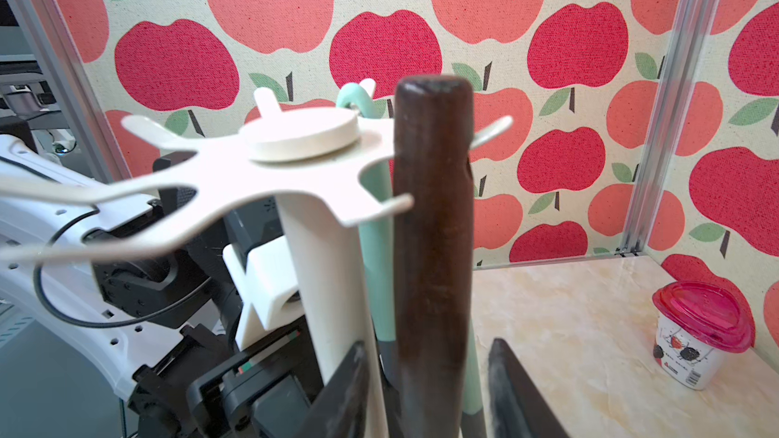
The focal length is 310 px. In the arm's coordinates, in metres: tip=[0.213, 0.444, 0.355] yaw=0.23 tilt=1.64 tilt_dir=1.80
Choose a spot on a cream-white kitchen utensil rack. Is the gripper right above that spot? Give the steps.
Cream-white kitchen utensil rack: at (296, 138)
Where the gripper would land: (427, 358)
Offset right in the image ≈ -0.027 m
Offset up in the image ≈ -0.005 m (measured parallel to the ground, though from here the point appears above the landing spot)
Image right, in the arm's axes = (cos(yaw), sin(yaw)) = (cos(0.23), sin(0.23)) = (0.974, 0.228)
Image up, in the arm's axes = (-sin(yaw), cos(yaw)) = (-0.228, 0.974)
Move = offset right * image right + offset up * image up = -0.027 * (0.974, 0.228) + (-0.005) * (-0.228, 0.974) = (-0.025, -0.011) m
Goal = tip + move = (0.213, 0.444) + (-0.025, -0.011) = (0.188, 0.433) m
Length of the move = sqrt((-0.025)^2 + (-0.011)^2) = 0.027 m
Lined up (within 0.02 m)? 0.027 >= 0.02, so no
